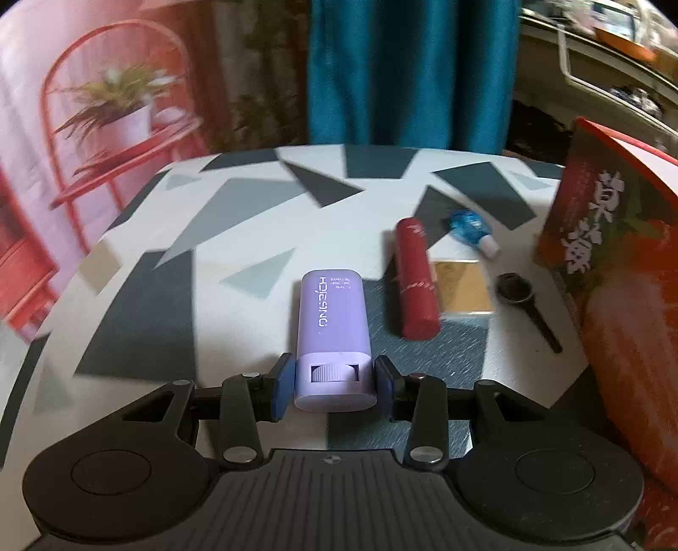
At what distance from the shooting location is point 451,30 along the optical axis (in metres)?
0.287

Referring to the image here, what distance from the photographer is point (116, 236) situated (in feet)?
0.951

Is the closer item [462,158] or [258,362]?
[258,362]

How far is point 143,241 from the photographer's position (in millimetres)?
277

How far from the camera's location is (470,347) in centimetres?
18.3

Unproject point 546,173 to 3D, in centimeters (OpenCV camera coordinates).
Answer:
(30.6, -16.2, 35.9)

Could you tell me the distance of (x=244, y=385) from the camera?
0.304ft

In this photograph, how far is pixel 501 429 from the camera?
2.49 inches

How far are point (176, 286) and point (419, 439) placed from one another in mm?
222

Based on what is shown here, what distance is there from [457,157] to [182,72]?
2.338 ft

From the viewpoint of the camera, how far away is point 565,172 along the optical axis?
0.612ft

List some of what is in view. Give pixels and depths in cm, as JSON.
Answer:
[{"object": "teal curtain", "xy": [411, 72], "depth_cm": 33.2}, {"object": "small blue bottle", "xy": [470, 227], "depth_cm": 24.4}, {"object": "black scoop", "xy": [526, 305], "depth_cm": 20.0}, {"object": "purple stick case", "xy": [333, 318], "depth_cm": 16.0}, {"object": "dark red tube", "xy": [415, 280], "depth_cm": 19.5}, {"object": "potted plant", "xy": [115, 115], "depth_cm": 52.6}]

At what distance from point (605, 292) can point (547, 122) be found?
0.885 m

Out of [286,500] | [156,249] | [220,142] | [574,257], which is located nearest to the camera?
[286,500]

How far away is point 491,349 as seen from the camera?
18.0 cm

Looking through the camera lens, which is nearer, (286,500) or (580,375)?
(286,500)

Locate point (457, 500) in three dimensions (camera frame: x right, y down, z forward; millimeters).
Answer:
(23, 40, 45)

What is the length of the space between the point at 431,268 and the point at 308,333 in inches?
4.64
